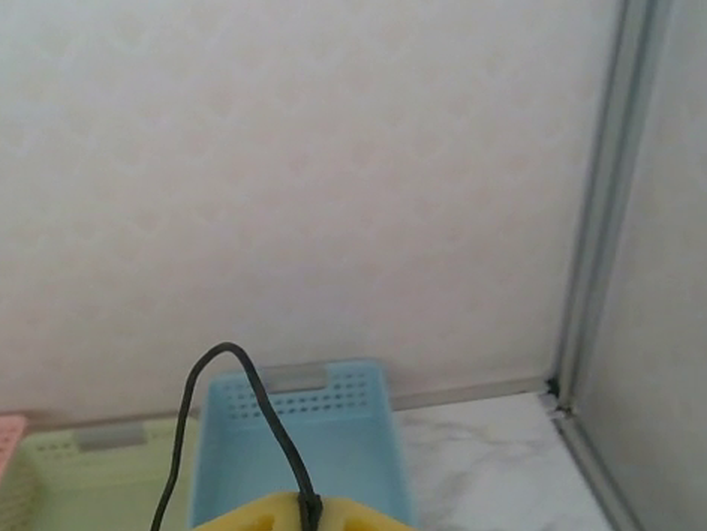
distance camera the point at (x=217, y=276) 639 millimetres
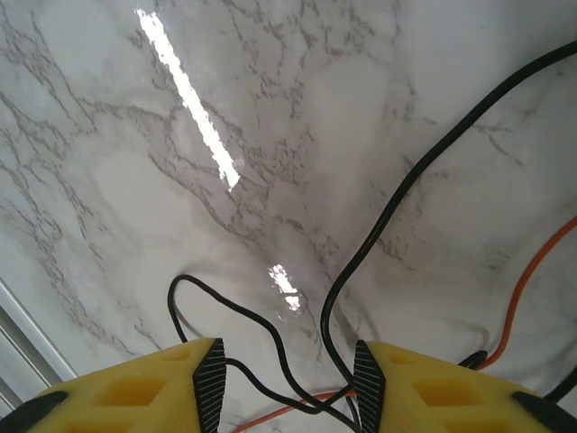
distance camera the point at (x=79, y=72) 98 millimetres
